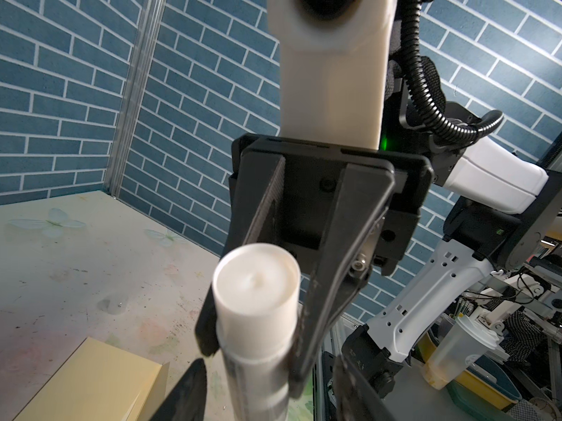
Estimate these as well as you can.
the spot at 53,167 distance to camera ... 54 cm
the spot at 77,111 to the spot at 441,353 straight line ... 109 cm
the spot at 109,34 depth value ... 56 cm
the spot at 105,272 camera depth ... 43 cm
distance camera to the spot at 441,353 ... 64 cm
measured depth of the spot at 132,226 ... 60 cm
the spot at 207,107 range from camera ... 67 cm
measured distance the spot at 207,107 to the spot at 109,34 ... 25 cm
